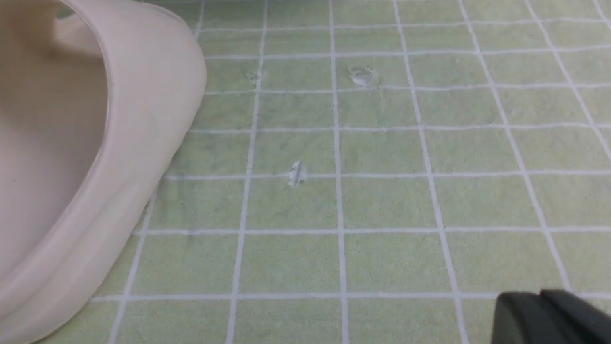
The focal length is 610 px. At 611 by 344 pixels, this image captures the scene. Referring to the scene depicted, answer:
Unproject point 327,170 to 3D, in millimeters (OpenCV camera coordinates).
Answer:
(12, -1, 334)

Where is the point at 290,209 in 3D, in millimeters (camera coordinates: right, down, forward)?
(-8, 19, 312)

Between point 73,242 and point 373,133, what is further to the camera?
point 373,133

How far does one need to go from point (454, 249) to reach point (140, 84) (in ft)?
0.571

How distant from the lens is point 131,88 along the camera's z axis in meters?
0.302

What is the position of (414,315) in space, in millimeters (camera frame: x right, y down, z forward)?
(47, 61, 262)

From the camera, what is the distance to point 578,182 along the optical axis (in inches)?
12.59

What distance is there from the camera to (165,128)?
322mm

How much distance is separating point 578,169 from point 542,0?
0.632 feet

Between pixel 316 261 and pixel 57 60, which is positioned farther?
pixel 57 60

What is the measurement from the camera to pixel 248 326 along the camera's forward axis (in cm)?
26.0

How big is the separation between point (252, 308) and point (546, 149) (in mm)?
187

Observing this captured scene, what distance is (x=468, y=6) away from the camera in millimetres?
468

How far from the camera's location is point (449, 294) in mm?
269

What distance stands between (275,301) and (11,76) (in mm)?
202

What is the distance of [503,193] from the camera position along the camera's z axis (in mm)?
316

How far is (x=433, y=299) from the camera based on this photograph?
10.53 inches

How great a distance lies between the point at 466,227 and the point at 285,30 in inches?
8.67

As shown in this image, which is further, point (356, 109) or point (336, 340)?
point (356, 109)

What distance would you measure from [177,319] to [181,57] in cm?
16.1

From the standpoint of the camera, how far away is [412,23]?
1.481 feet
